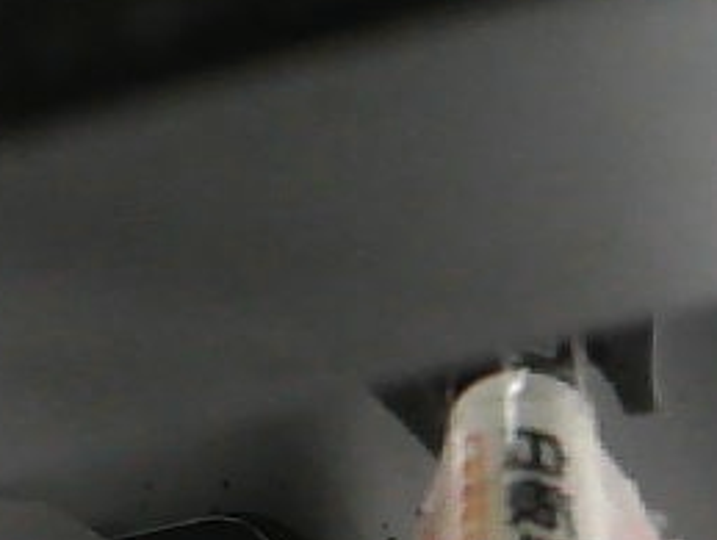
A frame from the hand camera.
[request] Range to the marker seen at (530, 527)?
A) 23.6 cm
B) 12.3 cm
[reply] B
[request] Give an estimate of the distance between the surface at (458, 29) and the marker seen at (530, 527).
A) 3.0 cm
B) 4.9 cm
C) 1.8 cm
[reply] B
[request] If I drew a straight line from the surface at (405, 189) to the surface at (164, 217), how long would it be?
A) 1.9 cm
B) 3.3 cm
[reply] A
